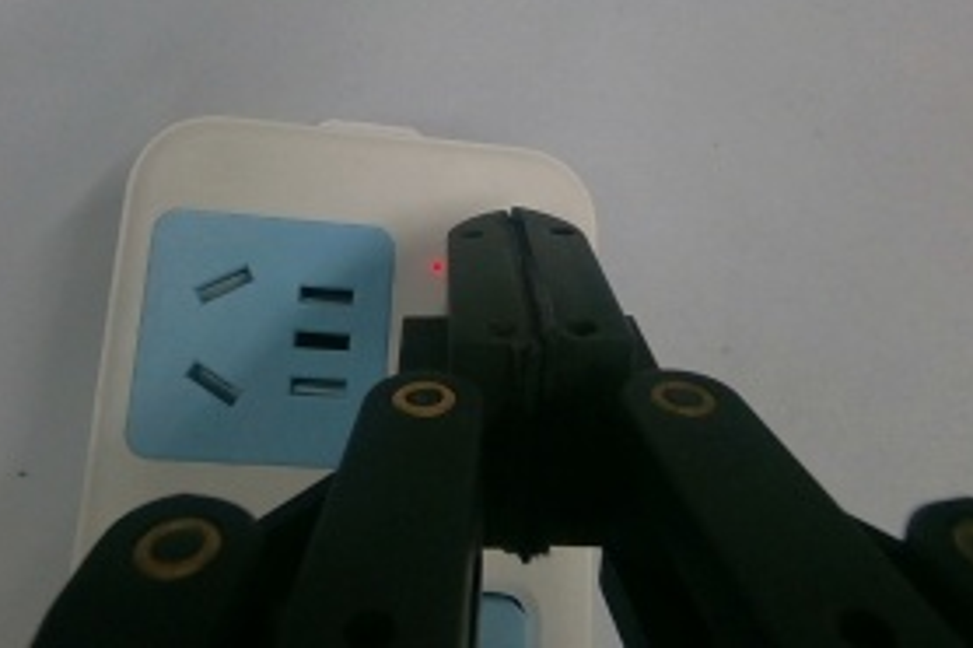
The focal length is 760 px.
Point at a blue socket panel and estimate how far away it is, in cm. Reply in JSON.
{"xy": [260, 338], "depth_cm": 10.7}
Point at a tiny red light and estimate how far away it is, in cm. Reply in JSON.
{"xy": [439, 264], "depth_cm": 11.5}
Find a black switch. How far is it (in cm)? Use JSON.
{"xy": [421, 338], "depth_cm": 9.5}
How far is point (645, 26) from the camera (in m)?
0.16
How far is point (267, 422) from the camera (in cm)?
10.5
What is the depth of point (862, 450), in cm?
14.8
